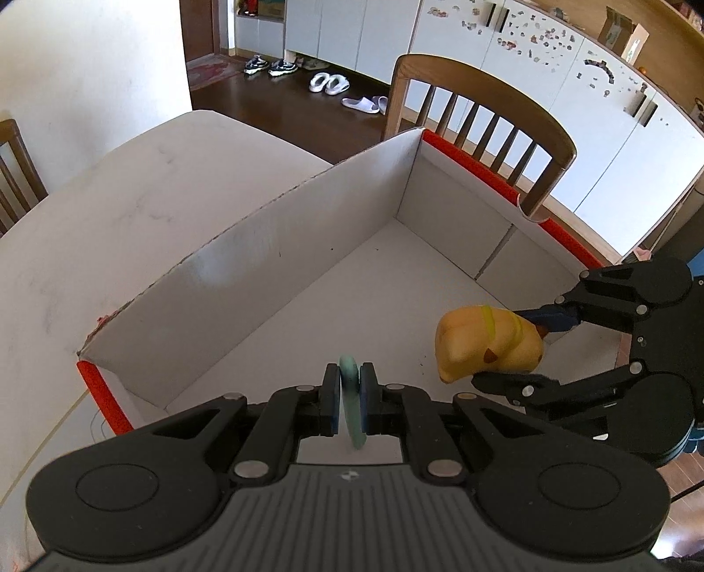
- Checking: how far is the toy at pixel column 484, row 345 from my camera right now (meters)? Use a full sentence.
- The distance between the lens and the toy at pixel column 484, row 345 is 0.181 m.
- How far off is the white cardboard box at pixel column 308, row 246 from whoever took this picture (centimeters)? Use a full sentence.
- The white cardboard box at pixel column 308, row 246 sits 23.0 cm from the camera.
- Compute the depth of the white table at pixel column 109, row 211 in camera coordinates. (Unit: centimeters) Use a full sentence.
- Relative to the camera, the white table at pixel column 109, row 211 sits at a depth of 29.2 cm.
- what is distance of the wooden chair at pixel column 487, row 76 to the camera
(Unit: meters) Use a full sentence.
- Along the camera's viewing axis, the wooden chair at pixel column 487, row 76 is 0.567 m out.
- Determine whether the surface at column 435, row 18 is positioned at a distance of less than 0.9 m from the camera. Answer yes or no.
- no
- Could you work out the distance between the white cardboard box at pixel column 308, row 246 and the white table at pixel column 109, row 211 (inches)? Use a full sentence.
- The actual distance between the white cardboard box at pixel column 308, row 246 and the white table at pixel column 109, row 211 is close to 10.1 in.
